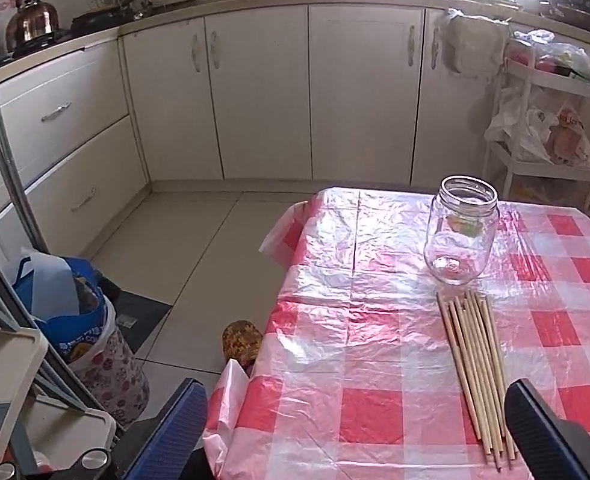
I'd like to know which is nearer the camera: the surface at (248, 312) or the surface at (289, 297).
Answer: the surface at (289, 297)
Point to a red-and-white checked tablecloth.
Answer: (386, 405)
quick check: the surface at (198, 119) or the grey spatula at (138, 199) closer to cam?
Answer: not in the image
